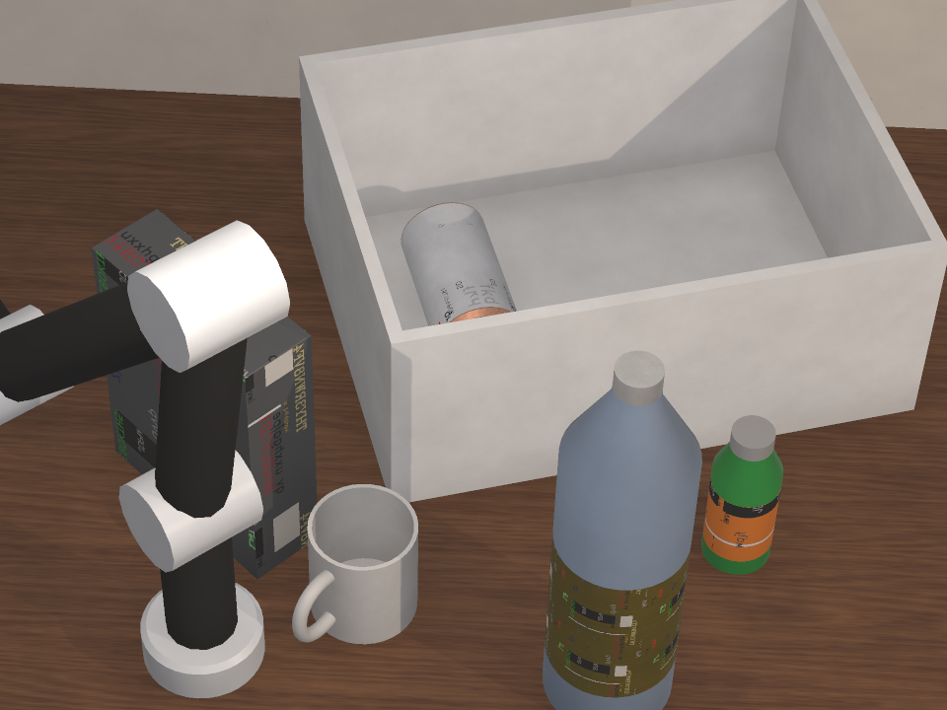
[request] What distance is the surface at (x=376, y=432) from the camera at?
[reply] 1.9 metres
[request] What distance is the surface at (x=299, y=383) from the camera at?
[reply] 1.7 metres
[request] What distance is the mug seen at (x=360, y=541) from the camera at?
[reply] 1.8 metres
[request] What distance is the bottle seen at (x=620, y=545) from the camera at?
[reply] 1.6 metres
